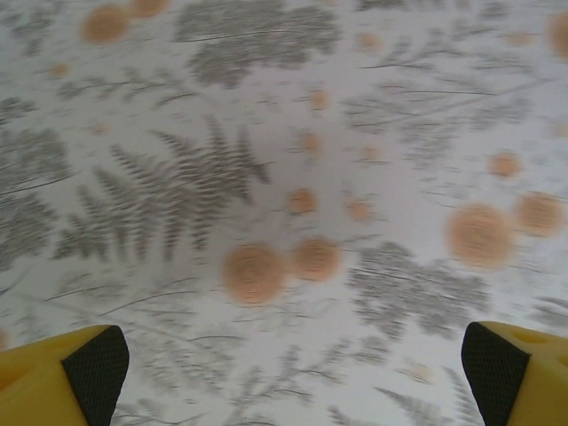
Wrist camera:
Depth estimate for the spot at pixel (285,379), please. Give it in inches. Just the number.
8.2

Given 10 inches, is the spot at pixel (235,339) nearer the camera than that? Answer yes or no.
Yes.

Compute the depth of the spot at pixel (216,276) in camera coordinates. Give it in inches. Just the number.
8.9

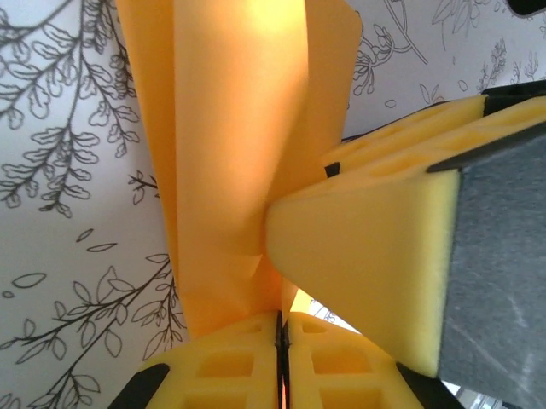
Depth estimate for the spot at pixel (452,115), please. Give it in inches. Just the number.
3.2

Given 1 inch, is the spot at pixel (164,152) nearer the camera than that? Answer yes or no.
No.

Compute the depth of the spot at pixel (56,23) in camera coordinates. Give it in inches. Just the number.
2.4

